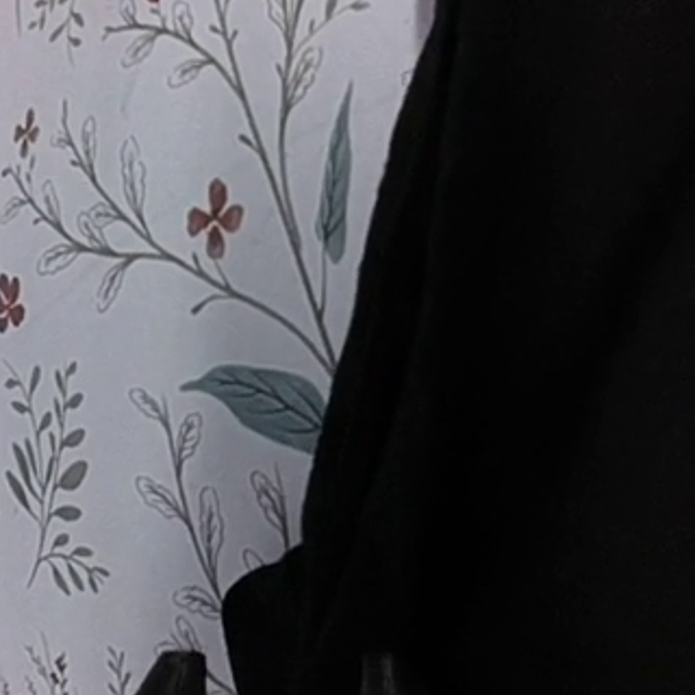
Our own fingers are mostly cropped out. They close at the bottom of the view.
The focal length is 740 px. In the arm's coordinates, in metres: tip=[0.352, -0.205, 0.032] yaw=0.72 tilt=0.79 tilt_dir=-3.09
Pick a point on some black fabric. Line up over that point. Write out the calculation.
Black fabric: pixel (648, 481)
Where the gripper would land: (331, 654)
Offset right in the image ≈ 0.043 m
Offset up in the image ≈ 0.031 m
Image right, in the arm's axes = (cos(yaw), sin(yaw)) = (cos(0.72), sin(0.72)) = (0.752, 0.659)
Image up, in the arm's axes = (-sin(yaw), cos(yaw)) = (-0.659, 0.752)
Move = offset right · image right + offset up · image up = 0.043 · (0.752, 0.659) + 0.031 · (-0.659, 0.752) = (0.012, 0.052) m
Target = tip + move = (0.352, -0.205) + (0.012, 0.052) = (0.364, -0.153) m
Distance to move = √(0.012² + 0.052²) = 0.053 m
Lined up before moving (within 0.02 m)? 0.053 ≥ 0.02, so no
